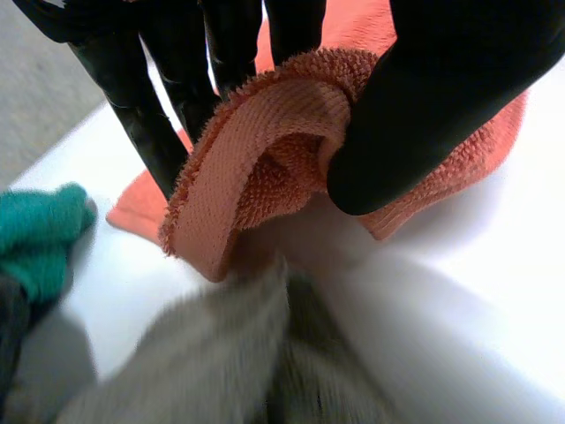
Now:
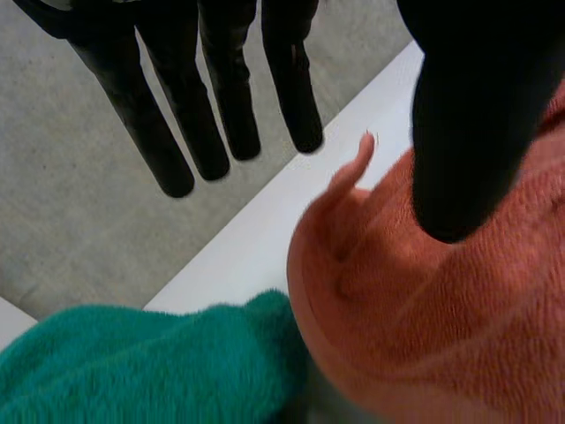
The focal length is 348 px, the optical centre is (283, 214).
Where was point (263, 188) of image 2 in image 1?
[97, 108]
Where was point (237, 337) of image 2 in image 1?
[27, 203]
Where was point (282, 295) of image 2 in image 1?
[77, 186]
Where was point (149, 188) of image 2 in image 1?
out of view
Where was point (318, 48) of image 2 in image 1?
out of view
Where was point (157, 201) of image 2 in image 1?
out of view
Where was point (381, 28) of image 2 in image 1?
out of view
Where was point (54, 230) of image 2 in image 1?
out of view
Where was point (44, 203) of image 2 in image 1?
out of view
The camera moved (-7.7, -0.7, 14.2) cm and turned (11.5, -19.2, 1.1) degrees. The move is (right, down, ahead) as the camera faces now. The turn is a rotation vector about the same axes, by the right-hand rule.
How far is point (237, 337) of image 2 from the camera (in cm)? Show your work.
In image 1: (27, 203)
Lens distortion: small
Without the rotation = (27, 203) rotated by (-11.5, 19.2, -1.1) degrees = (174, 273)
Shift in y = 273 − 337 = -64 px
Pixels from centre = 273 − 214 = 59 px
Depth = (focal length × move down − pixels from centre × move ahead) / shift = (348 × (-0.7) − 59 × 14.2) / (-64) = (-243.6 − 837.8) / (-64) = -1081.4 / (-64) = 16.9 cm
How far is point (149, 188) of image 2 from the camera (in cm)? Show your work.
In image 1: out of view, so can't triangulate
Depth ≈ 52.9 cm
